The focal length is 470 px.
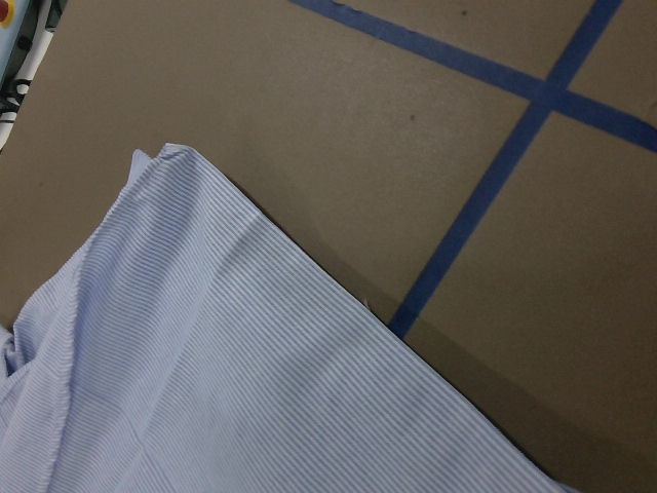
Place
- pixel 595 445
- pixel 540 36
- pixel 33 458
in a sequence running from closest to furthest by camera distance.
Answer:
pixel 595 445 < pixel 540 36 < pixel 33 458

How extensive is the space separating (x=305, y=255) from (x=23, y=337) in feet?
0.815

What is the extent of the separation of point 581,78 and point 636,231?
0.226 feet

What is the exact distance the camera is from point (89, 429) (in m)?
0.322

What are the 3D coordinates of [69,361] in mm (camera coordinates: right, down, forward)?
(-185, 83, 337)

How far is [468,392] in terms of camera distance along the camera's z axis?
0.683 ft

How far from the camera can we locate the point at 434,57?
0.775ft

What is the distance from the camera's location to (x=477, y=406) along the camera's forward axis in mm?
205

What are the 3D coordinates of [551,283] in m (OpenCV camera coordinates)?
(0.092, 0.016, 0.197)

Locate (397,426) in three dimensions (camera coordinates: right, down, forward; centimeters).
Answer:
(3.1, 8.2, 21.5)

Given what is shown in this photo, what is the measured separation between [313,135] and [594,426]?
0.192 meters

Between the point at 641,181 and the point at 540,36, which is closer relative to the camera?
the point at 641,181

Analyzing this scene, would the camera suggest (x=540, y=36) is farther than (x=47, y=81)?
No

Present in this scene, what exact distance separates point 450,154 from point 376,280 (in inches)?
2.78

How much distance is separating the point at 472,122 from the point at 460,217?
0.045 meters

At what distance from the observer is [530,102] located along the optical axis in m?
0.211

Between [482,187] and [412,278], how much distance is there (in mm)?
53

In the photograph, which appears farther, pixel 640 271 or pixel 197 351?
pixel 197 351

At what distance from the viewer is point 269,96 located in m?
0.287

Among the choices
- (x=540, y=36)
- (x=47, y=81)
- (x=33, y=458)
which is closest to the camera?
(x=540, y=36)

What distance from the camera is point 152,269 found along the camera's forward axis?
1.012ft

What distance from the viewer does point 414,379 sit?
0.215 meters

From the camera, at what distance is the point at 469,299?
212 millimetres
